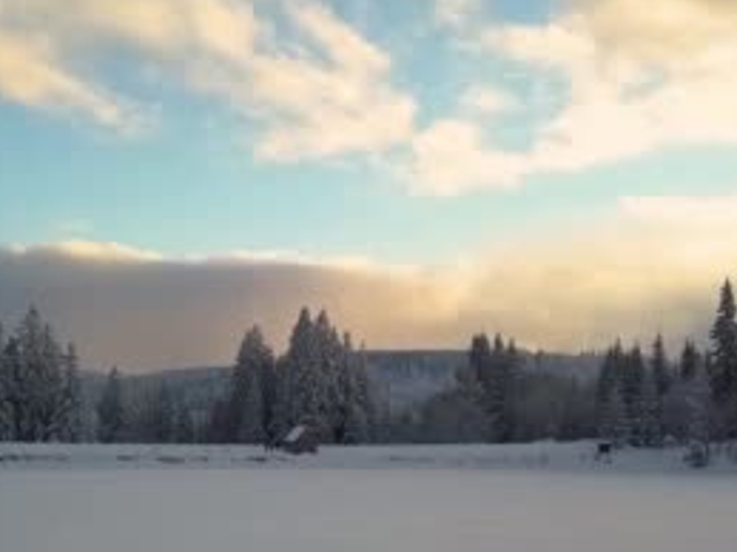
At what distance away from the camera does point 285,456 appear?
78.2m

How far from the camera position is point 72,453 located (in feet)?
247

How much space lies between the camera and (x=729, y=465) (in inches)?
3015

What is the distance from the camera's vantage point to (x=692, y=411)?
267ft

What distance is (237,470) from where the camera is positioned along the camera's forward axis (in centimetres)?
6281
